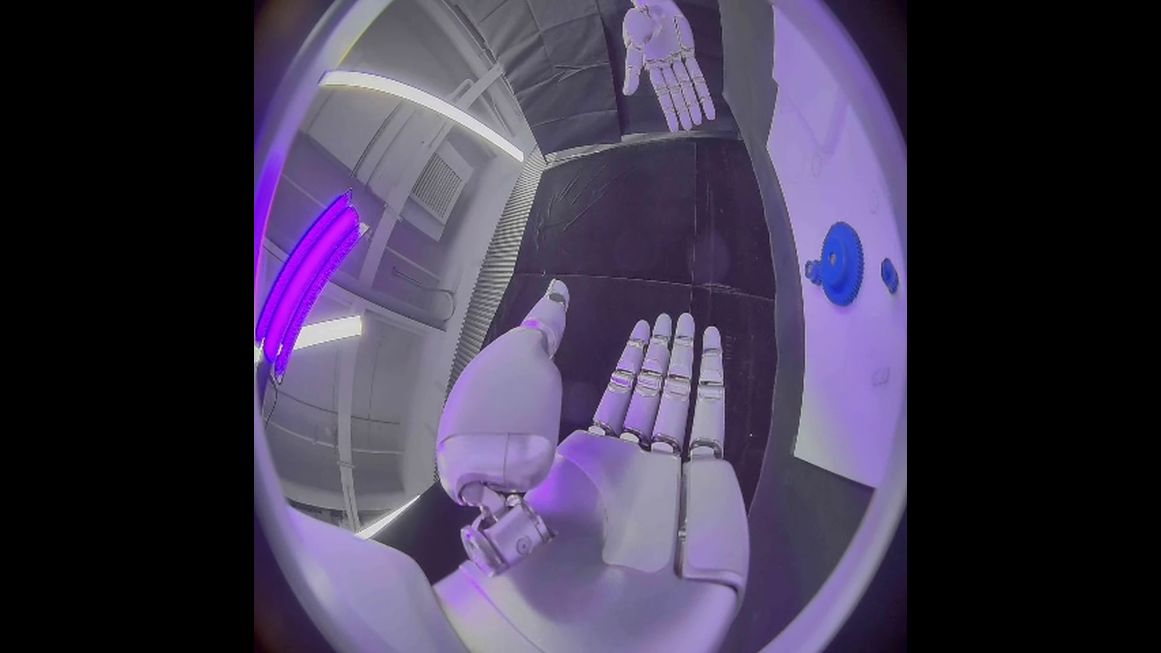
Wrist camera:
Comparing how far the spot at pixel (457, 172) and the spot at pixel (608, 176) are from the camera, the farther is the spot at pixel (457, 172).
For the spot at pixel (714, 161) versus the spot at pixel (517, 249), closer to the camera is the spot at pixel (714, 161).
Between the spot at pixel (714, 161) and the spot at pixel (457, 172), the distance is 213cm.
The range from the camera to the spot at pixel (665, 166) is 78cm.
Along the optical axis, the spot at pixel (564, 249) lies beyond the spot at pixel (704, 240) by 30cm.
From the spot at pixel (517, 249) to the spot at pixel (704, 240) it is 105cm.
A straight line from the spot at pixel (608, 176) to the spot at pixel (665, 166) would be 33cm long.
